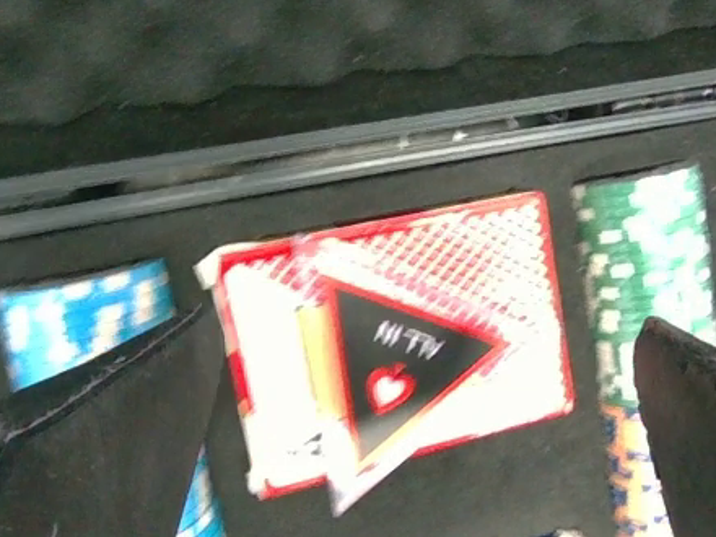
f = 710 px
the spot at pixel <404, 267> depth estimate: 186 mm.
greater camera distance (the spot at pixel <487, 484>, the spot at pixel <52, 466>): The spot at pixel <487, 484>.
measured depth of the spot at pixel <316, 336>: 185 mm.
